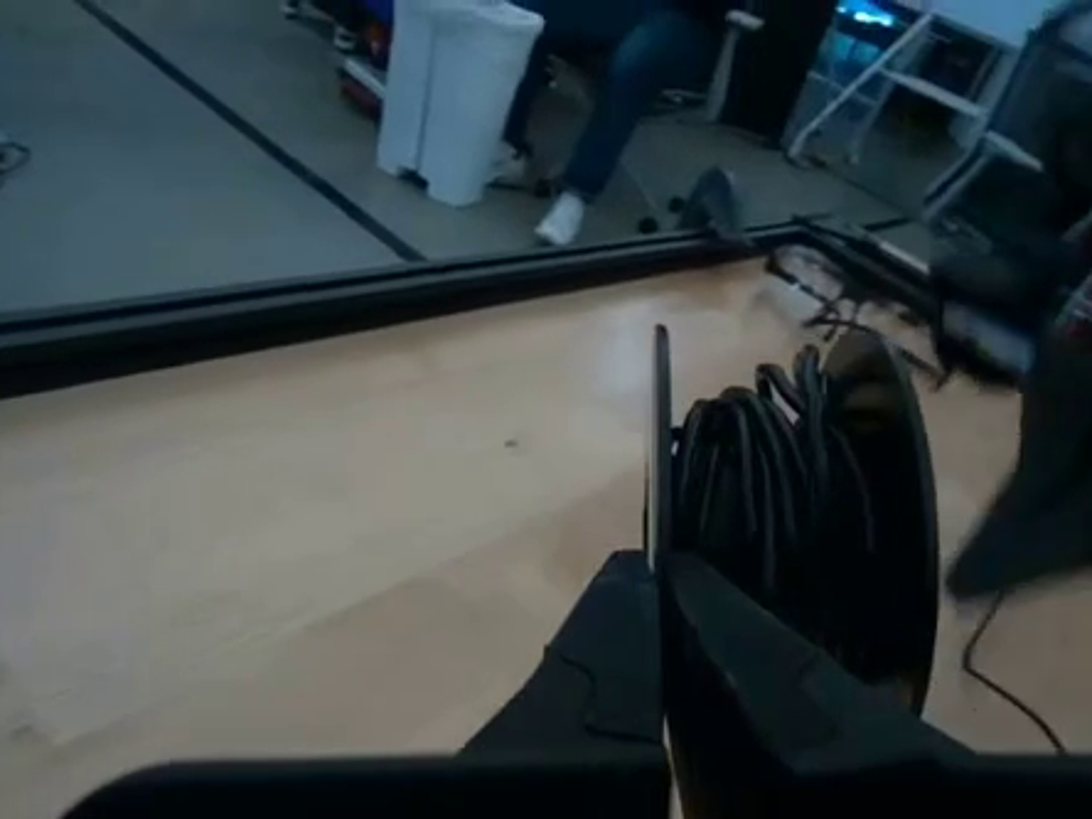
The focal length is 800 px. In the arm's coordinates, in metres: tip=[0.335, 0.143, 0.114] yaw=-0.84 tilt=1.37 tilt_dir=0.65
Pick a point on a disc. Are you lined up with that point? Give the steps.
Disc: pixel (903, 493)
Spot straight below the gripper: below the picture
Error right in the picture ≈ 0.037 m
Error up in the picture ≈ 0.022 m
Picture right, in the arm's axes = (cos(yaw), sin(yaw)) = (cos(-0.84), sin(-0.84)) = (0.667, -0.745)
Picture up, in the arm's axes = (-sin(yaw), cos(yaw)) = (0.745, 0.667)
Move = error right · picture right + error up · picture up = 0.037 · (0.667, -0.745) + 0.022 · (0.745, 0.667) = (0.041, -0.013) m
Goal = tip + move = (0.335, 0.143) + (0.041, -0.013) = (0.376, 0.130) m
Distance to move = √(0.041² + (-0.013)²) = 0.043 m
Lined up (within 0.02 m)? 0.043 ≥ 0.02, so no
